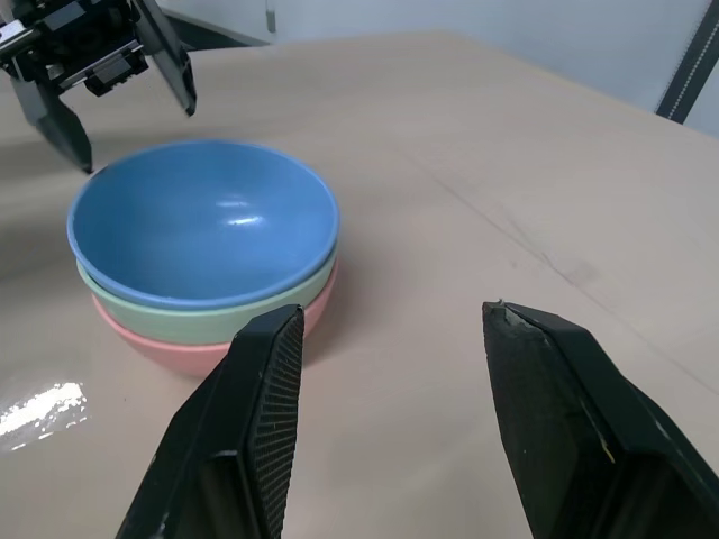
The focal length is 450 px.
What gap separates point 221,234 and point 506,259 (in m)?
0.22

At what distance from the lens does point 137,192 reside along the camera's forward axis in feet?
0.87

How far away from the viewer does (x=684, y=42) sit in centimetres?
80.5

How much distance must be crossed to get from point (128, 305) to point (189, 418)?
0.15m

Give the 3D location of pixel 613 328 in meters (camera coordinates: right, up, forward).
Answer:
(0.184, -0.042, 0.307)

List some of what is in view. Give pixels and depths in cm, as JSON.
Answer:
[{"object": "blue bowl", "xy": [202, 229], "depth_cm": 28.7}]

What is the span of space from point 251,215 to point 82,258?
0.373ft

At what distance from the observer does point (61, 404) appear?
24.2 centimetres

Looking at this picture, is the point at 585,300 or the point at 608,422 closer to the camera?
the point at 608,422

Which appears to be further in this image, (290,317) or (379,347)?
(379,347)

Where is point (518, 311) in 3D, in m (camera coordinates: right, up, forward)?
(0.033, -0.008, 0.086)

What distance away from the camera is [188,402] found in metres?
0.07

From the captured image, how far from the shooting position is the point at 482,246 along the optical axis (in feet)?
1.20

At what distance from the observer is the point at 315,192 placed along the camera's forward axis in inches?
10.44

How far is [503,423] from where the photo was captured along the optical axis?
3.47 inches

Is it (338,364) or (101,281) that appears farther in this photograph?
(338,364)

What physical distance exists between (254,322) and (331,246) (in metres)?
0.14

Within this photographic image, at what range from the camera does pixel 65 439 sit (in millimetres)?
229
